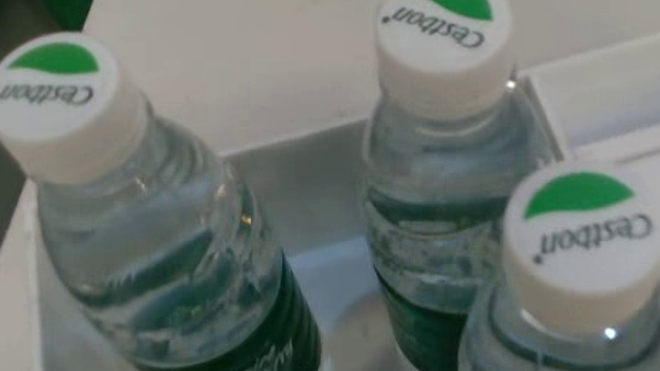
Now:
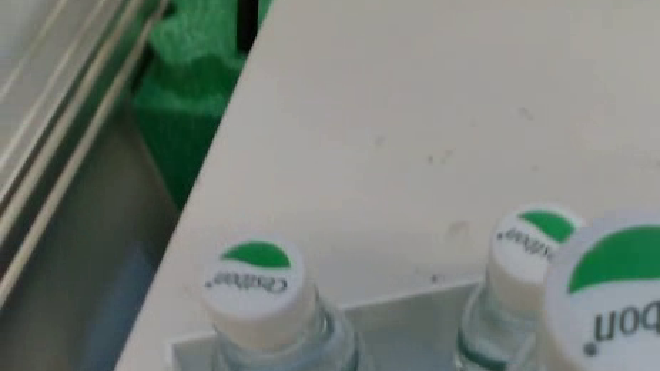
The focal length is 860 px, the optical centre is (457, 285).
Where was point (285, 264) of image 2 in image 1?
[92, 68]
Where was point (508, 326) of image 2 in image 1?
[405, 137]
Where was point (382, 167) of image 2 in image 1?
[294, 0]
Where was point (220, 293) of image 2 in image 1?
[7, 111]
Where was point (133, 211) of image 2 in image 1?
hidden
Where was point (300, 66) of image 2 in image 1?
out of view
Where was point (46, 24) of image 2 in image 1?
out of view
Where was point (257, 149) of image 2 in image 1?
out of view
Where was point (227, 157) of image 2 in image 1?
[113, 2]
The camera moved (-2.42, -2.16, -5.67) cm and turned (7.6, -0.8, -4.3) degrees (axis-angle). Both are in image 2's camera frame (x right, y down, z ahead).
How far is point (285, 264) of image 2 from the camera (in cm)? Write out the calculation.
Same point in image 1: (92, 68)
Lens distortion: small
Corrected for the turn = (92, 68) rotated by (-7.6, 0.8, 4.3) degrees = (128, 162)
Shift in x = 128 − 285 = -157 px
Pixels from centre = 128 − 457 = -329 px
Depth = (focal length × move right − pixels from centre × move ahead) / shift = (860 × (-2.42) − (-329) × (-5.67)) / (-157) = (-2081.2 − 1865.43) / (-157) = -3946.63 / (-157) = 25.1 cm
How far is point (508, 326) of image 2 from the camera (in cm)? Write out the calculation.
Same point in image 1: (405, 137)
Lens distortion: small
Corrected for the turn = (405, 137) rotated by (-7.6, 0.8, 4.3) degrees = (425, 249)
Shift in x = 425 − 508 = -83 px
Pixels from centre = 425 − 457 = -32 px
Depth = (focal length × move right − pixels from centre × move ahead) / shift = (860 × (-2.42) − (-32) × (-5.67)) / (-83) = (-2081.2 − 181.44) / (-83) = -2262.64 / (-83) = 27.3 cm
